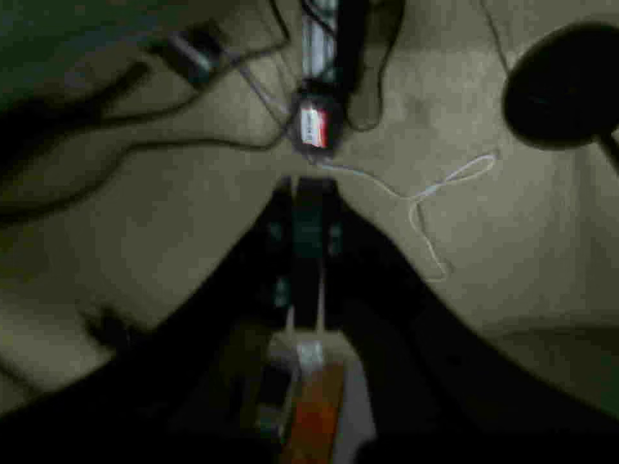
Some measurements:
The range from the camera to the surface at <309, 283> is 4 in.
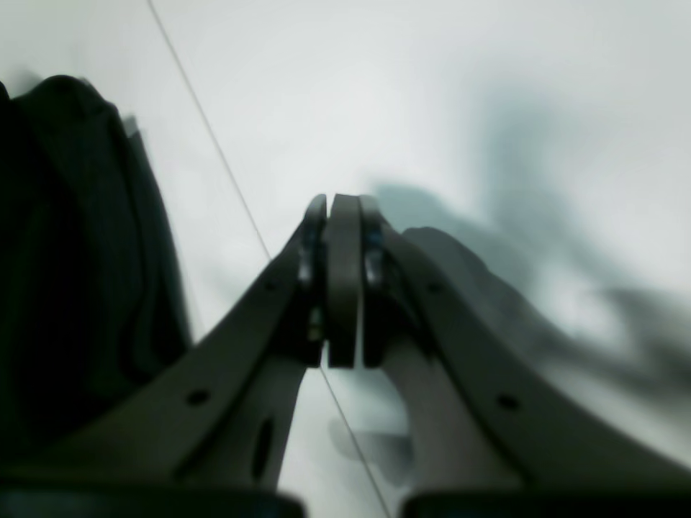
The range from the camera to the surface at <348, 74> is 5 in.
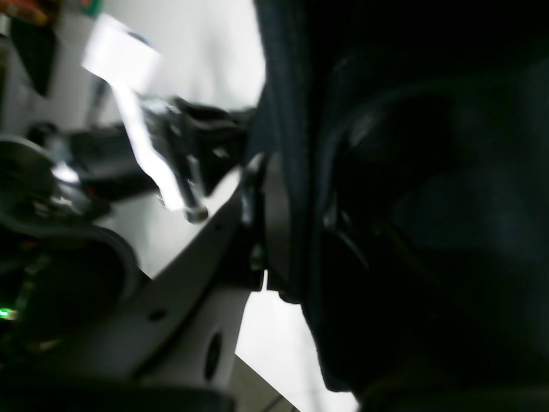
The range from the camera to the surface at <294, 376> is 10 in.
